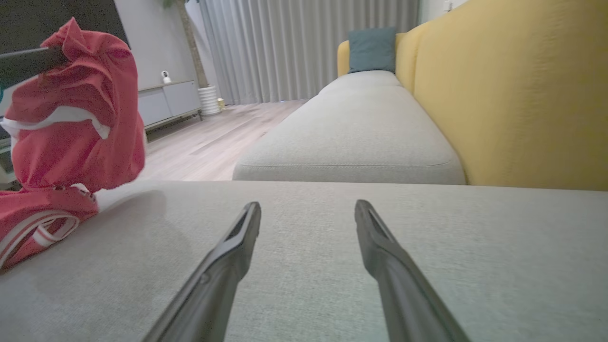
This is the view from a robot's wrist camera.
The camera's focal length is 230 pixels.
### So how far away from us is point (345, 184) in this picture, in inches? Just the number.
14.7

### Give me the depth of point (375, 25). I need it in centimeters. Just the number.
299.7

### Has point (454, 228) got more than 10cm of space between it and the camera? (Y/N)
Y

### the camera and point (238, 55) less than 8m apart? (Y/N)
Y

